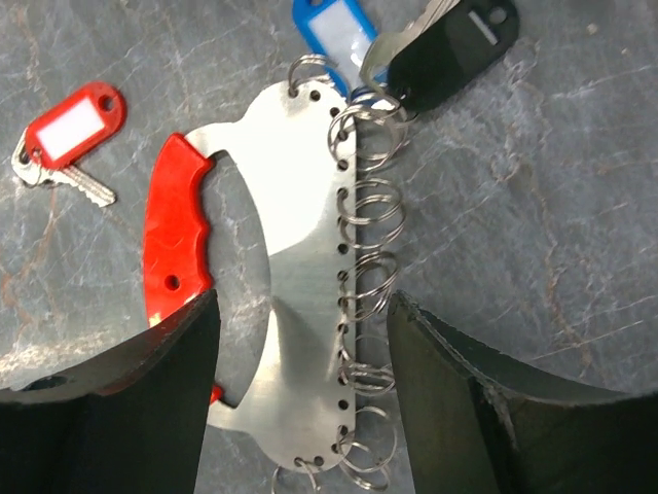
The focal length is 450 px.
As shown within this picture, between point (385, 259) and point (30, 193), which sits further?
point (30, 193)

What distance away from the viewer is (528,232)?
0.155m

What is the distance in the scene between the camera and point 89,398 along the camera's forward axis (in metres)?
0.060

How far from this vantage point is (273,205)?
0.557ft

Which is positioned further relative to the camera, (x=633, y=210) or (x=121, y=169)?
(x=121, y=169)

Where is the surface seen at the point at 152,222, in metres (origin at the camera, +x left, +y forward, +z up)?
(0.072, 0.177, 0.010)

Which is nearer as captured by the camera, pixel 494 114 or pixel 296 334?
pixel 494 114

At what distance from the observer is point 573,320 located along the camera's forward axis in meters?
0.156

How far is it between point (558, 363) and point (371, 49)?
0.128m

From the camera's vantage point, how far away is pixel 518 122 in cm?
15.2

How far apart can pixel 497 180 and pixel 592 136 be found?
32mm

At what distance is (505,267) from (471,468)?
0.096 meters

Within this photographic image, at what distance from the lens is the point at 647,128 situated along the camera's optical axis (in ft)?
0.477

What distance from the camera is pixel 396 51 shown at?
0.156m

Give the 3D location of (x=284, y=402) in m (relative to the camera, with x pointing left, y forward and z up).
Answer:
(0.018, 0.180, -0.063)

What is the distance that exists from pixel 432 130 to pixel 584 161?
0.165 ft

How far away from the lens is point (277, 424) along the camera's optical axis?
0.182 meters

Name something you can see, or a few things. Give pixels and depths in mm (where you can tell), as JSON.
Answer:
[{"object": "black fob", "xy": [454, 42], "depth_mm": 150}, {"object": "keyring", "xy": [309, 216]}]
